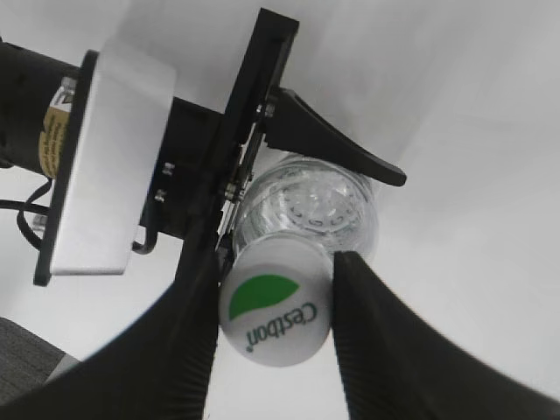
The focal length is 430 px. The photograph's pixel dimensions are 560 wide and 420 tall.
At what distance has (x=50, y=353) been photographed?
4.160ft

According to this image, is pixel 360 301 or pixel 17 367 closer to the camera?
pixel 360 301

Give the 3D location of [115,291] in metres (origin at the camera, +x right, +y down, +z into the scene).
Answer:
(-0.125, 0.074, 0.325)

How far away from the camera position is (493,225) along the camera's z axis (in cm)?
26.6

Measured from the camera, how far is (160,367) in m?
0.069

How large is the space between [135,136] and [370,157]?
0.112 m

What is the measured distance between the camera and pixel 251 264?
110 mm

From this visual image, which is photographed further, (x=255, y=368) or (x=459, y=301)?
(x=255, y=368)

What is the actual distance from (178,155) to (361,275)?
0.104 metres

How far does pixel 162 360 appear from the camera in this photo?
0.232 feet

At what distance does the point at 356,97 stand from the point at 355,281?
0.188m

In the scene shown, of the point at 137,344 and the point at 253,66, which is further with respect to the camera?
the point at 253,66

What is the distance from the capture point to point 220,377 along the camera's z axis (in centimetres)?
32.7

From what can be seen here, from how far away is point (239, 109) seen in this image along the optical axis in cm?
18.9

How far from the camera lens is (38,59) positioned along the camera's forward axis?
194mm

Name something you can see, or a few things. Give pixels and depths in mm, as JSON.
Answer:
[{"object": "white cap", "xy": [276, 316], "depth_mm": 107}]

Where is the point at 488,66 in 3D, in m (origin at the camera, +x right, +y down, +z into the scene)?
(0.118, -0.073, 0.248)

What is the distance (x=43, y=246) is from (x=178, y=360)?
0.267ft
